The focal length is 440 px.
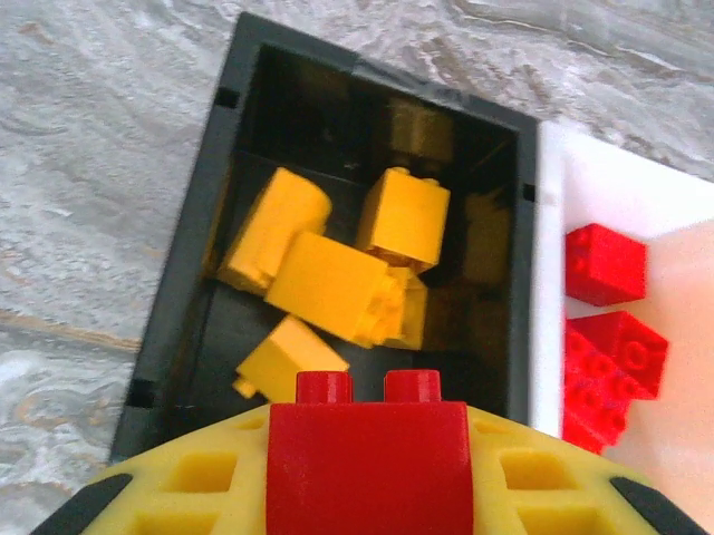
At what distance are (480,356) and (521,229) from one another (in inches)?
1.93

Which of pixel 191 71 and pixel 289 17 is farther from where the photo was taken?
pixel 289 17

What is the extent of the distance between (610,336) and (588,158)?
0.275 ft

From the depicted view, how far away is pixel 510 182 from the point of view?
0.167 m

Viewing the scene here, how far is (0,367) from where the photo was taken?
6.53 inches

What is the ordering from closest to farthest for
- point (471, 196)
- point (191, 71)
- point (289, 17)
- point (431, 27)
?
point (471, 196) → point (191, 71) → point (289, 17) → point (431, 27)

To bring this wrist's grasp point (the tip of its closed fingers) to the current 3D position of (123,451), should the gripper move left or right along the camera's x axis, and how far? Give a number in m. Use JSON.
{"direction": "left", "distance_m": 0.060}

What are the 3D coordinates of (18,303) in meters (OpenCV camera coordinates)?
(-0.137, 0.014, 0.172)

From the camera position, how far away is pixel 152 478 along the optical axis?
6.2 centimetres

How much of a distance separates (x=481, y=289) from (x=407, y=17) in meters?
0.192

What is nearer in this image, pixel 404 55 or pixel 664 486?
pixel 664 486

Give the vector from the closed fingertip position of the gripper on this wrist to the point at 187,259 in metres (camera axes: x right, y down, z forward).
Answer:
(-0.050, -0.038, 0.028)

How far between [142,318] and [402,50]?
207 mm

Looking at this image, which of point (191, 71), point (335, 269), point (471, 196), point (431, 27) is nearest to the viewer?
point (335, 269)

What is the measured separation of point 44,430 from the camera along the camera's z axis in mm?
165

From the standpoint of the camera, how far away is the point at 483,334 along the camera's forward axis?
0.163 metres

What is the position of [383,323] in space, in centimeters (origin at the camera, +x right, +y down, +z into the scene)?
(0.8, 2.3, 17.9)

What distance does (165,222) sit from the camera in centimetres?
19.7

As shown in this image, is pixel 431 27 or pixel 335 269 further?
pixel 431 27

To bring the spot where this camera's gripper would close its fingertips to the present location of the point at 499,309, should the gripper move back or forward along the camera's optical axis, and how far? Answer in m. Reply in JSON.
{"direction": "forward", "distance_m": 0.064}

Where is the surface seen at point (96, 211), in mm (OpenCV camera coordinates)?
(-116, -25, 189)

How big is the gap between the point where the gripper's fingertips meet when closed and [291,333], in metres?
0.081

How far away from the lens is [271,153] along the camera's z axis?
0.207 meters

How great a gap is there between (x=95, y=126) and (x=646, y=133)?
34.9 cm

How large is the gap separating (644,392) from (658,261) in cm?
7.9

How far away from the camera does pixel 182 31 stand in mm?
221

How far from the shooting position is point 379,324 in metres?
0.179
